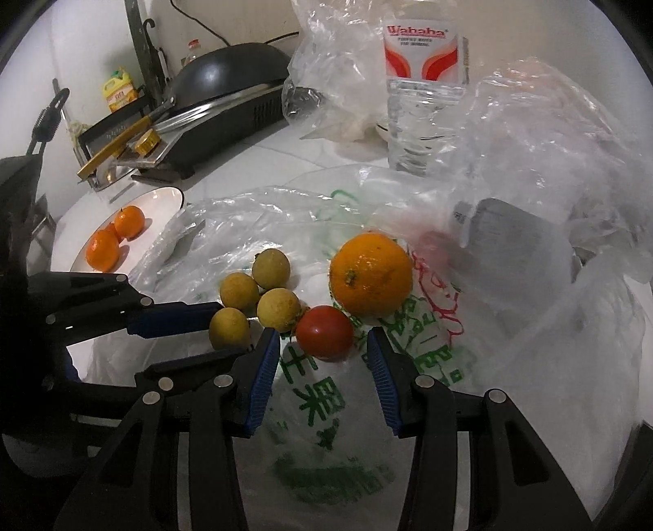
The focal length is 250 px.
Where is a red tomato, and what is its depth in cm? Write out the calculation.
Pixel: (325, 332)
Opposite edges: (303, 317), (348, 350)
Apparent span = sqrt((348 - 303)**2 + (350 - 317)**2) = 56 px
Actual span ~ 2.8 cm
Distance = focal length * actual span / apparent span = 250 * 2.8 / 56 = 12.5 cm
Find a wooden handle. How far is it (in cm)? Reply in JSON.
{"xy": [143, 124], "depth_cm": 32.8}
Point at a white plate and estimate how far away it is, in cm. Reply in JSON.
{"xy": [159, 203], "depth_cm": 24.7}
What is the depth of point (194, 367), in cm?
9.4
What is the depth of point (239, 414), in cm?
6.2
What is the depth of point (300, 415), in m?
0.110
